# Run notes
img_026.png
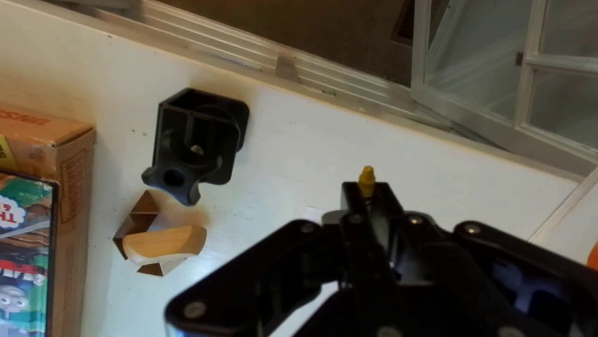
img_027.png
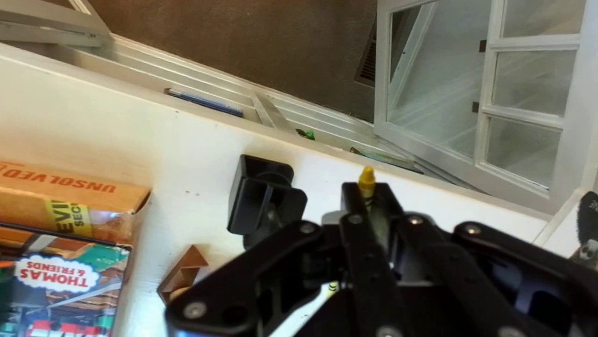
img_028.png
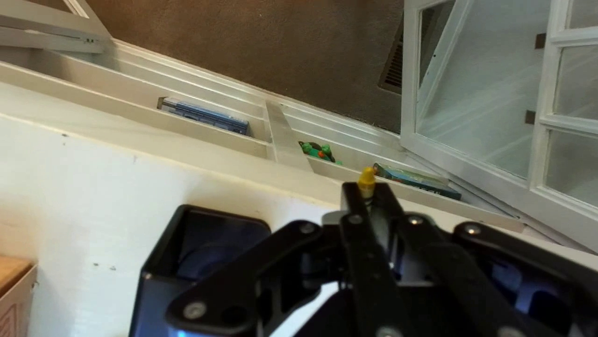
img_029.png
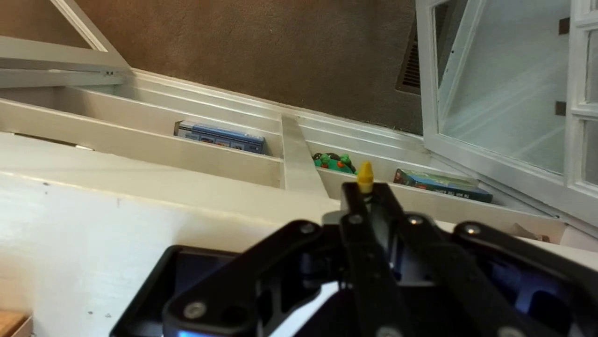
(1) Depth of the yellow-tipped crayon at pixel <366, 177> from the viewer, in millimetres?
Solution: 168 millimeters
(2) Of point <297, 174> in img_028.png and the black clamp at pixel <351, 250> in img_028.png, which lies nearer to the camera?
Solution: the black clamp at pixel <351, 250> in img_028.png
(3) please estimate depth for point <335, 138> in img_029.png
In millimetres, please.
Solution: 1143 millimeters
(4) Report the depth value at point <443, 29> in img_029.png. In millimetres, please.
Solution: 1140 millimeters
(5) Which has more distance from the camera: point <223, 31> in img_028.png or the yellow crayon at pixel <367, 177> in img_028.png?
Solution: point <223, 31> in img_028.png
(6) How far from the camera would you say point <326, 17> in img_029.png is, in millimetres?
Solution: 1147 millimeters
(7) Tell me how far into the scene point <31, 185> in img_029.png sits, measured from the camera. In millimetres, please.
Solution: 168 millimeters
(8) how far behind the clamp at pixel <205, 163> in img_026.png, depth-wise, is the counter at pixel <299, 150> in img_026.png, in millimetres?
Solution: 106 millimeters
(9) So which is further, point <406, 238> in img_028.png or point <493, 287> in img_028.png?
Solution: point <406, 238> in img_028.png
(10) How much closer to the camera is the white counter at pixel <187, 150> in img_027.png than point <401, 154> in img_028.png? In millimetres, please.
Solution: 901 millimeters
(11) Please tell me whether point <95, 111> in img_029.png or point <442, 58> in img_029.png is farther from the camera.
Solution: point <442, 58> in img_029.png
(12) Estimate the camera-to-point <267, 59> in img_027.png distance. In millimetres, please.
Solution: 1312 millimeters
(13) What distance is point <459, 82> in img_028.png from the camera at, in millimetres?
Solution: 1106 millimeters
